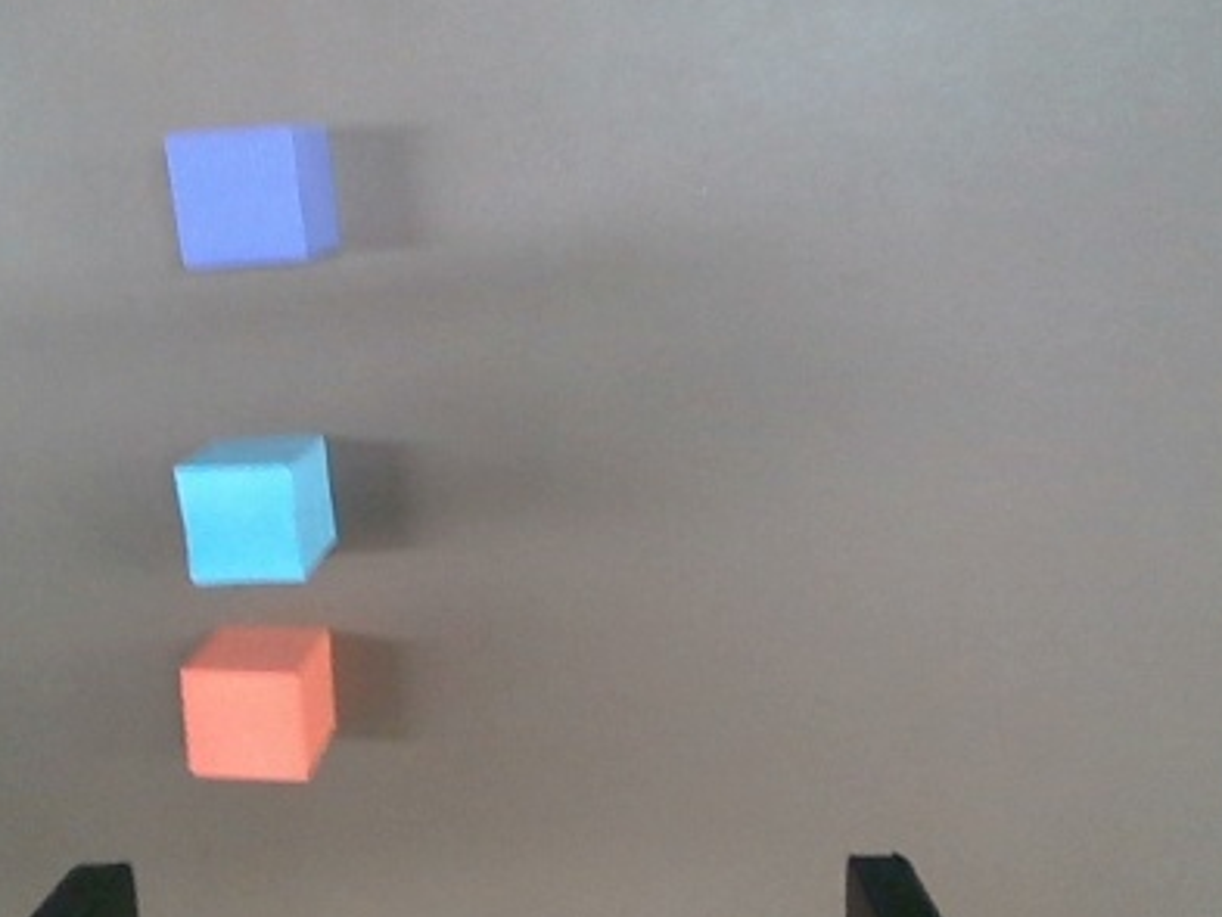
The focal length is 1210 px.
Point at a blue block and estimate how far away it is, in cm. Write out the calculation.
Location: (259, 514)
Edges: (186, 520), (331, 504)
Apparent size = √((331 - 186)² + (520 - 504)²) = 146 px
Actual size ≈ 7.4 cm
Distance from the camera = focal length · actual size / apparent size = 1210 · 7.4 / 146 = 61.3 cm
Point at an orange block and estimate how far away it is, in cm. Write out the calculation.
Location: (259, 697)
Edges: (185, 705), (334, 705)
Apparent size = 334 - 185 = 149 px
Actual size ≈ 7.9 cm
Distance from the camera = focal length · actual size / apparent size = 1210 · 7.9 / 149 = 64.2 cm
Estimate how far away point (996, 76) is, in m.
0.56
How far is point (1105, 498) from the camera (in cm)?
61.2
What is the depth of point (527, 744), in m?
0.68
